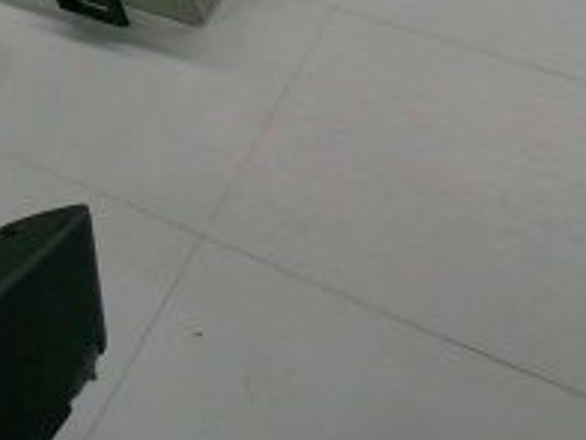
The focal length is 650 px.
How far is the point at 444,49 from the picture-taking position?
0.210 meters

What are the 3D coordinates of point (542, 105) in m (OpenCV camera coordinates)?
(0.079, -0.036, 0.196)

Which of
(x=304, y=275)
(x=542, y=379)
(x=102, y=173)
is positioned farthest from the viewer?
(x=102, y=173)

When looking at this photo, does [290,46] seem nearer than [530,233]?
No

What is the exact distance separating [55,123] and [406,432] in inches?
5.88

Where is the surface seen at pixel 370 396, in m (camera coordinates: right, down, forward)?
(0.021, 0.047, 0.171)

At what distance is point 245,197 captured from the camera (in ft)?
0.655

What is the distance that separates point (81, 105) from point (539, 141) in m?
0.150

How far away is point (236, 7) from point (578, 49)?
118mm

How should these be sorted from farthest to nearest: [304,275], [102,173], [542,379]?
1. [102,173]
2. [304,275]
3. [542,379]

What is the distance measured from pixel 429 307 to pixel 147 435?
0.083 meters

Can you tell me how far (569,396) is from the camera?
0.534ft

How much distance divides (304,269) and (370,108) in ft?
0.187

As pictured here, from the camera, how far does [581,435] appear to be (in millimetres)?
159

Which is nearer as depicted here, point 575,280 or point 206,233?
point 575,280

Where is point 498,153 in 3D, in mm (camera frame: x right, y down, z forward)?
(63, -20, 192)

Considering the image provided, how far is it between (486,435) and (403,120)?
96mm

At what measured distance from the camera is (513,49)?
8.10 inches

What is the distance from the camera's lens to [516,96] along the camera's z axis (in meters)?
0.199

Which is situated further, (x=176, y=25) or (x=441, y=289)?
(x=176, y=25)

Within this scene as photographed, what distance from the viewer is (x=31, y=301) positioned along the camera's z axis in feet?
0.252

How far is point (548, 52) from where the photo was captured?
0.203 metres

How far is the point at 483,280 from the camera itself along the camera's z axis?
17.8 cm
